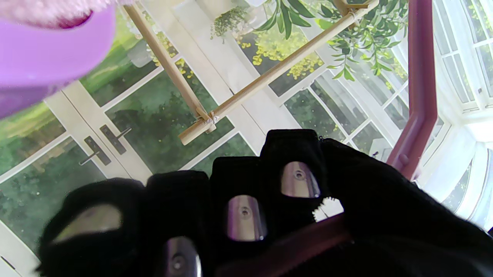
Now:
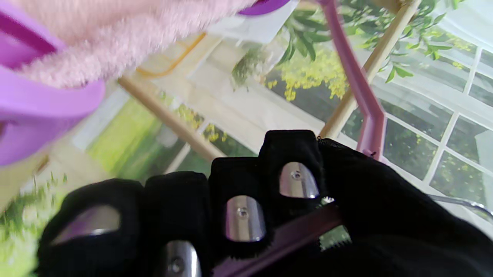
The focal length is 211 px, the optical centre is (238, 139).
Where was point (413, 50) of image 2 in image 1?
[364, 61]
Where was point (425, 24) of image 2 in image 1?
[382, 44]
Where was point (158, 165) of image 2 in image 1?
[123, 79]
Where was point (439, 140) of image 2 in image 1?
[348, 133]
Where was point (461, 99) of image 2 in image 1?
[377, 111]
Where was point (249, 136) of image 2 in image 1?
[211, 83]
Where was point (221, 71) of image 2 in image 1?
[205, 15]
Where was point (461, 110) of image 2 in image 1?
[373, 119]
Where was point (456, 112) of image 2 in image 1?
[369, 119]
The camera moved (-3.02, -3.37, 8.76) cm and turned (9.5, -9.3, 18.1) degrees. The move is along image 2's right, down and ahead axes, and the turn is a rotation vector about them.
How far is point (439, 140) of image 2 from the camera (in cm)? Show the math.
Match in image 1: (348, 133)
Lens distortion: small
With the camera's turn undone = (348, 133) rotated by (-9.5, 9.3, -18.1) degrees = (392, 126)
Parallax in x = 392 - 439 = -47 px
Pixels from centre = 392 - 238 = 154 px
Depth = (focal length · move right - pixels from centre · move ahead) / parallax = (211 · (-3.02) - 154 · 8.76) / (-47) = (-637.22 - 1349.04) / (-47) = -1986.26 / (-47) = 42.3 cm
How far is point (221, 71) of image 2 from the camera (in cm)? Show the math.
Match in image 1: (205, 15)
Lens distortion: small
With the camera's turn undone = (205, 15) rotated by (-9.5, 9.3, -18.1) degrees = (212, 69)
Parallax in x = 212 - 221 = -9 px, too small to triangulate
Depth by eye ≈ 47.3 cm
